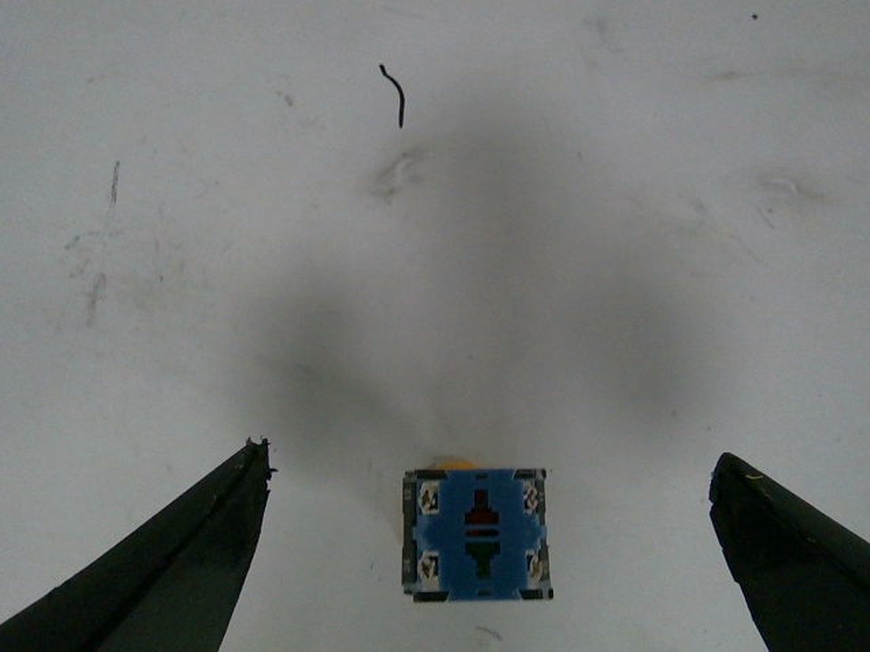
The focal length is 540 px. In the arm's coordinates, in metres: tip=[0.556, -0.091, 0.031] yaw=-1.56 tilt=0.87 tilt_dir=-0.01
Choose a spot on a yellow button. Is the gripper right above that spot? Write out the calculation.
Yellow button: at (477, 533)
Going straight down, the gripper lands at: (466, 465)
Gap right in the picture ~ 0.003 m
Gap up in the picture ~ -0.015 m
Picture right, in the arm's axes = (cos(yaw), sin(yaw)) = (cos(-1.56), sin(-1.56)) = (0.011, -1.000)
Picture up, in the arm's axes = (-sin(yaw), cos(yaw)) = (1.000, 0.011)
Move = gap right * picture right + gap up * picture up = 0.003 * (0.011, -1.000) + (-0.015) * (1.000, 0.011) = (-0.015, -0.003) m
Target = tip + move = (0.556, -0.091) + (-0.015, -0.003) = (0.541, -0.094) m
Length of the move = sqrt((-0.015)**2 + (-0.003)**2) = 0.015 m
Lined up (within 0.02 m)? 0.015 < 0.02, so yes
